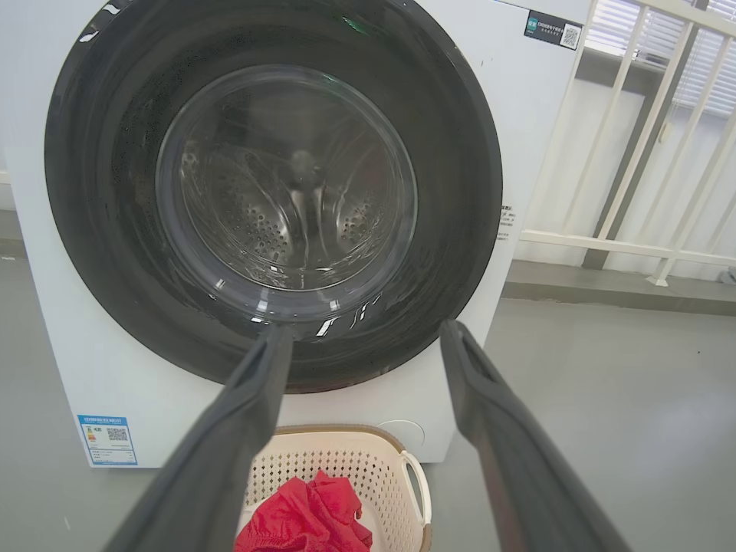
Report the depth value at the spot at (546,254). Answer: 1608 mm
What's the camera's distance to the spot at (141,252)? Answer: 414 mm
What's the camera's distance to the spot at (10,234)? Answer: 1164 mm
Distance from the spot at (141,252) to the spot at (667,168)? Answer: 1797 mm
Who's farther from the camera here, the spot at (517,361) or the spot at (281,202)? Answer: the spot at (517,361)
